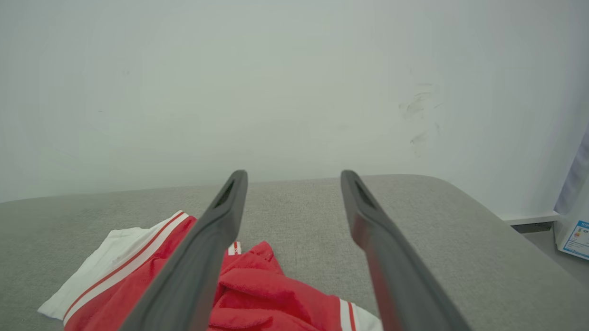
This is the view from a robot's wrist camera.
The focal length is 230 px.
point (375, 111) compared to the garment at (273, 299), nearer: the garment at (273, 299)
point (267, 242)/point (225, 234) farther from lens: point (267, 242)
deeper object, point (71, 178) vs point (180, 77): point (71, 178)
